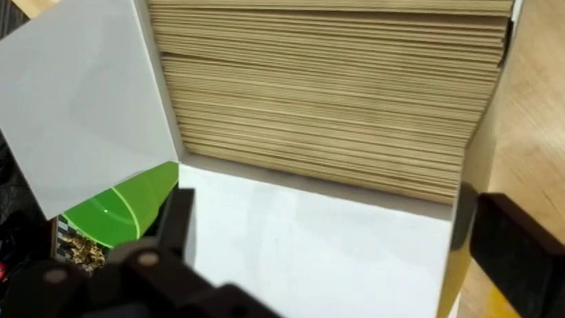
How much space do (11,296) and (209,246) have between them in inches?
8.27

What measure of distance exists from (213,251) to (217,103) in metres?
0.10

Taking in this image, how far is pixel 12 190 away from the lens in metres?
2.68

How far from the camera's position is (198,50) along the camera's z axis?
0.24m

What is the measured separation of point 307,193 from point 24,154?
0.14 metres

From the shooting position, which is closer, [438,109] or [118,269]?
[118,269]

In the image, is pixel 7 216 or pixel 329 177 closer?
pixel 329 177

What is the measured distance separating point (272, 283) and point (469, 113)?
0.492 feet

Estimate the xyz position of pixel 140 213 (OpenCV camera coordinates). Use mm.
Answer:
(-102, 39, 359)

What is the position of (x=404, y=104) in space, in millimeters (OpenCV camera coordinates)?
(50, -23, 215)

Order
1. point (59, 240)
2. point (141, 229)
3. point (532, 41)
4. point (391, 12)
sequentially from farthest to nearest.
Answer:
point (59, 240)
point (141, 229)
point (532, 41)
point (391, 12)

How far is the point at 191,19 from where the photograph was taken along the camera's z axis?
23.2 centimetres

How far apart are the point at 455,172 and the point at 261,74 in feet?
0.31

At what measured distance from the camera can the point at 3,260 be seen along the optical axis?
2633mm

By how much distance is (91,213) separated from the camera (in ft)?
1.35

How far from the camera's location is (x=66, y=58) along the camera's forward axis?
22.1 cm

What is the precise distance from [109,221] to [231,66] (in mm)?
230

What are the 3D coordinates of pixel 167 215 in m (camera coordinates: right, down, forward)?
(-0.031, 0.015, 0.133)

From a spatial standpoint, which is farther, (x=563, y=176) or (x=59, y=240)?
(x=59, y=240)

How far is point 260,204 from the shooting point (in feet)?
0.90

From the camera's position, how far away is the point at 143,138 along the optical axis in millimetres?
269

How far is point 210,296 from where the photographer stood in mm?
93

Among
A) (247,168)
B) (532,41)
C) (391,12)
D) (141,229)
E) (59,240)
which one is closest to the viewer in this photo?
(391,12)
